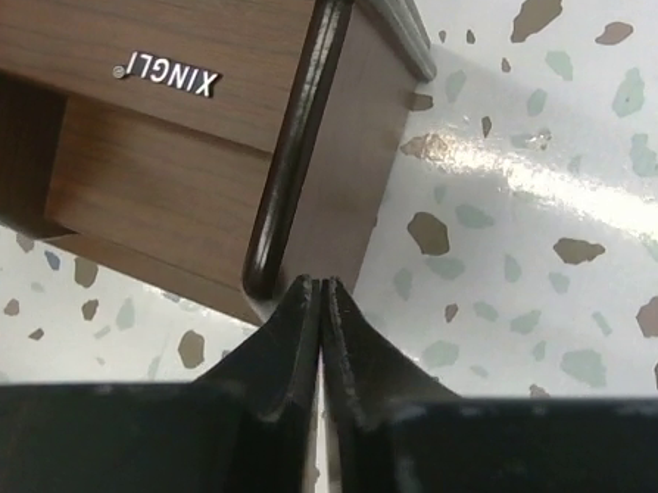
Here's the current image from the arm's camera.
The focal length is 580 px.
Tell me if the fingertips are on the left or right side of the wooden organiser near (243, 189) as seen in the image.
=> Right
Would the fingertips end up short of the wooden organiser near (243, 189) if the gripper moved forward exactly 60 mm? (yes/no)
=> No
